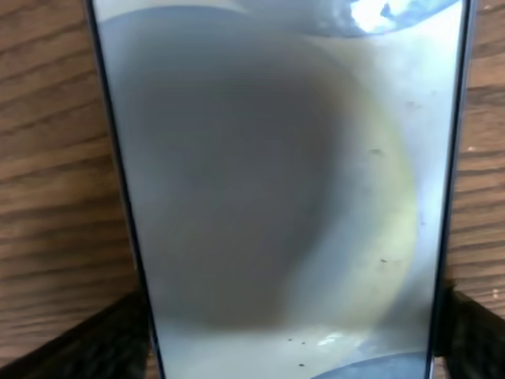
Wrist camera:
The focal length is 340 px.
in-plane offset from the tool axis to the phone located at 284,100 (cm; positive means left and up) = -0.1, 5.8
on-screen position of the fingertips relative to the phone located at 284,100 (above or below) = below
